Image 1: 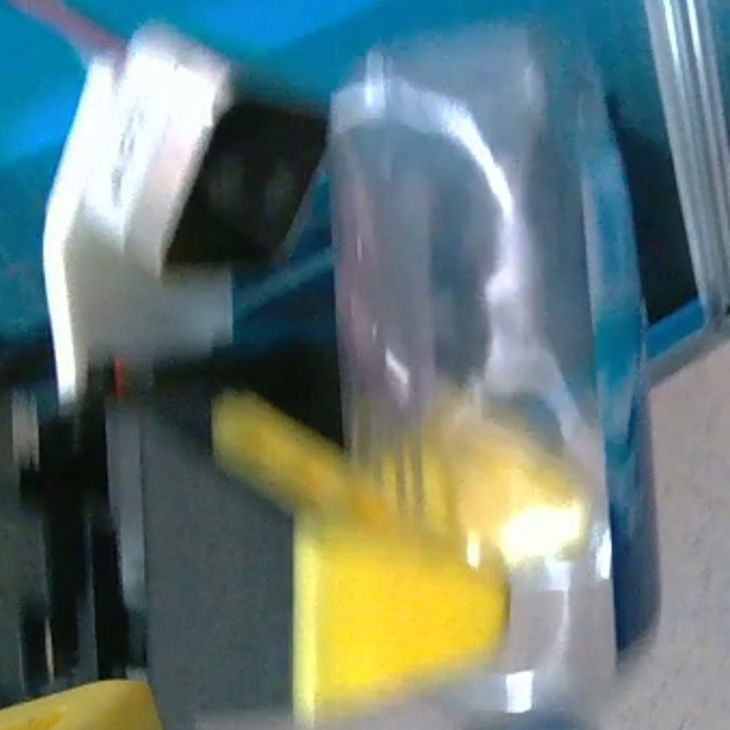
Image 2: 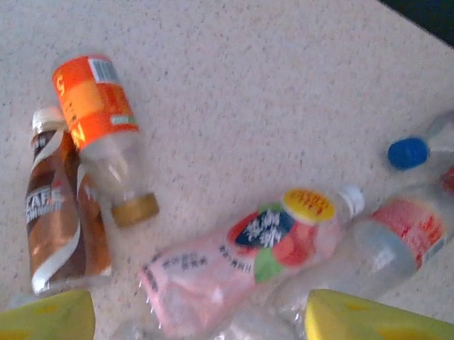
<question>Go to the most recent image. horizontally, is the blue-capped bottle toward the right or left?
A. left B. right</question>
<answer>B</answer>
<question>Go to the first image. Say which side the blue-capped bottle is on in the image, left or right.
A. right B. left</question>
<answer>A</answer>
